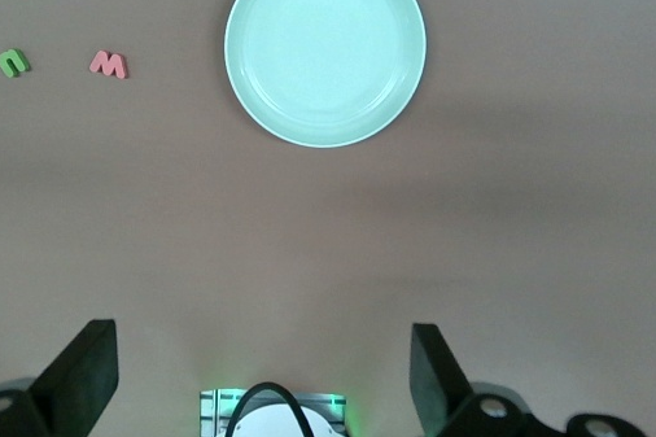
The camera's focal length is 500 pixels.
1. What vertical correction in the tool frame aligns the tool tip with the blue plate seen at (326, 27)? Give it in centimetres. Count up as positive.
+14.4
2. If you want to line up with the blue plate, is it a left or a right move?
right
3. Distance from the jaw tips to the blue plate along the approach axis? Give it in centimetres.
35.9
